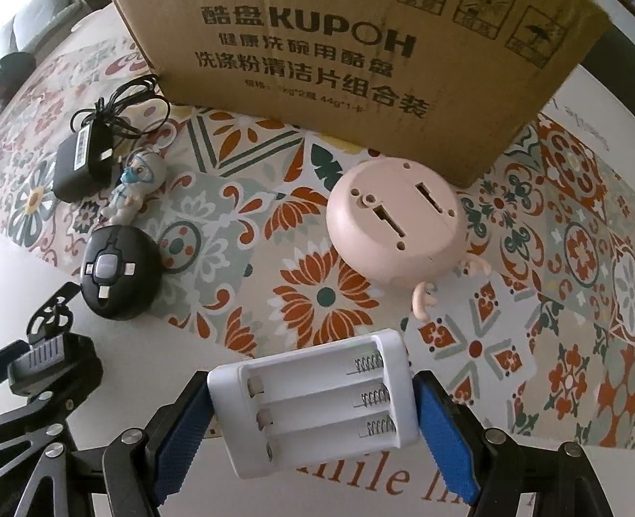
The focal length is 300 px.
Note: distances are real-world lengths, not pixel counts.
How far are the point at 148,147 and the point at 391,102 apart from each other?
171 millimetres

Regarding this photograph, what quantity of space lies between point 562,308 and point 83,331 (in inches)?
12.85

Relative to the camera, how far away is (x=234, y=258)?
16.3 centimetres

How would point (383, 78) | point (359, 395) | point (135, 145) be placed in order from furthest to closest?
point (135, 145), point (383, 78), point (359, 395)

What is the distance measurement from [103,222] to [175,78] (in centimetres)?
11.2

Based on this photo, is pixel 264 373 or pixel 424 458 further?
pixel 424 458

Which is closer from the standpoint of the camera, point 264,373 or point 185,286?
point 264,373

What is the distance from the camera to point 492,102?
104 millimetres

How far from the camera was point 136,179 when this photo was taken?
15.3 centimetres

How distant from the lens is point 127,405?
13.6 centimetres

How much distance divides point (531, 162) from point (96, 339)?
0.344 m

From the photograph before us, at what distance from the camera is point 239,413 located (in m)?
0.095

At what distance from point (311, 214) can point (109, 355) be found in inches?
5.93

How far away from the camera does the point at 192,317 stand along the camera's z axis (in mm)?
152

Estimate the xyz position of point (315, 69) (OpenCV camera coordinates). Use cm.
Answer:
(-0.1, -9.7, 13.2)

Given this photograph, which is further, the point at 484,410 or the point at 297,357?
the point at 484,410

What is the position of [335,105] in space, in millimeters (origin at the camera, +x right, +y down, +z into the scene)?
(10, -87, 153)

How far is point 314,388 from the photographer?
0.331 ft

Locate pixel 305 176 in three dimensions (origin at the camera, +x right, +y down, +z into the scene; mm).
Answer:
(-7, -50, 179)

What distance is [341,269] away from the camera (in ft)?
0.531

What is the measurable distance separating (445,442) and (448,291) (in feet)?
0.331

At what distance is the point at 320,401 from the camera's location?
10.0 centimetres

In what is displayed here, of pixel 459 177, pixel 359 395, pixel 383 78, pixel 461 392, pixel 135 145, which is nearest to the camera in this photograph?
pixel 359 395
